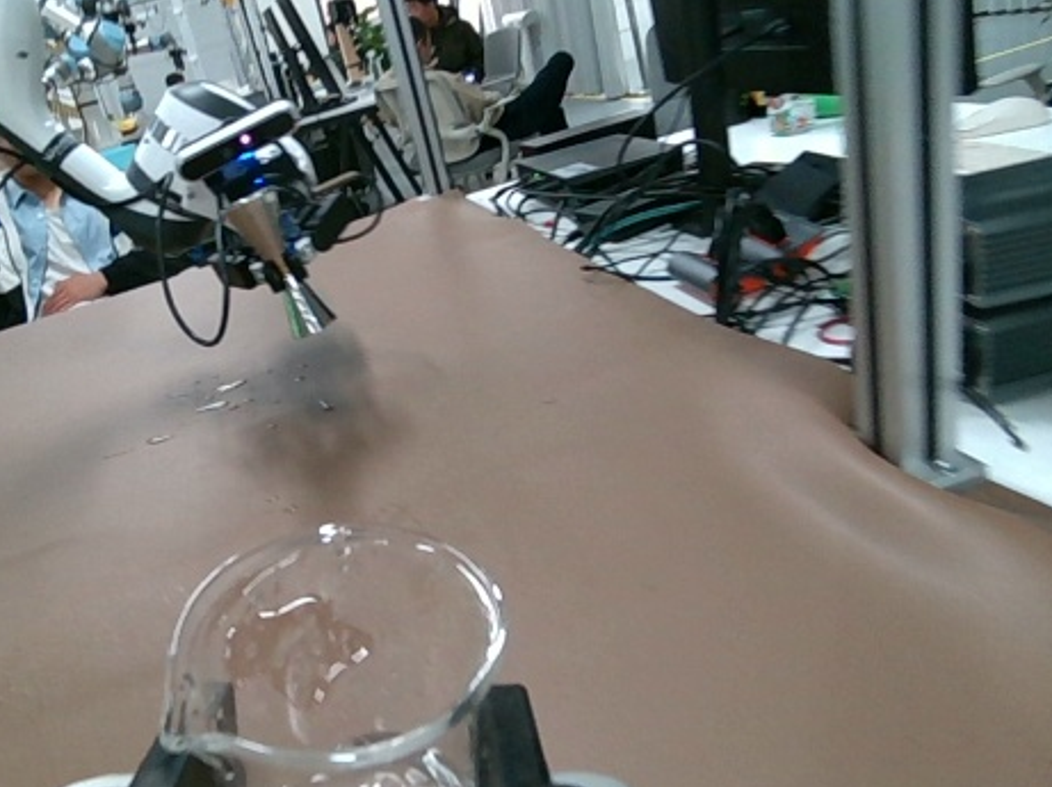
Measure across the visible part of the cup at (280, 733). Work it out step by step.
Physical size ≈ 5.1 cm
Edge pixels: (165, 730), (489, 741)
Size in pixels = √((489 - 165)² + (741 - 730)²) = 324 px
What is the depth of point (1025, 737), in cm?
34.4
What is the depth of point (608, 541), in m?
0.53
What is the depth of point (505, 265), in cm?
109.9
